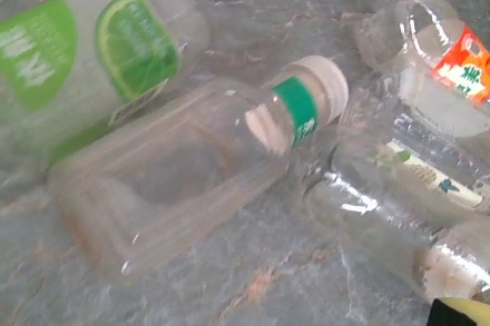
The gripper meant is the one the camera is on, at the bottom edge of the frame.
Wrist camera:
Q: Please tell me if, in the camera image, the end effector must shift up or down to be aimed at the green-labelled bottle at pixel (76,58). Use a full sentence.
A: Aiming the end effector at the green-labelled bottle at pixel (76,58) requires, in the camera image, a move up.
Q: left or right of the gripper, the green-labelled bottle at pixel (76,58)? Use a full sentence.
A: To center on the green-labelled bottle at pixel (76,58), the arm must translate left.
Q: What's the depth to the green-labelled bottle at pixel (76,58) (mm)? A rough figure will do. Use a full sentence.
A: The green-labelled bottle at pixel (76,58) lies at roughly 177 mm from the camera.
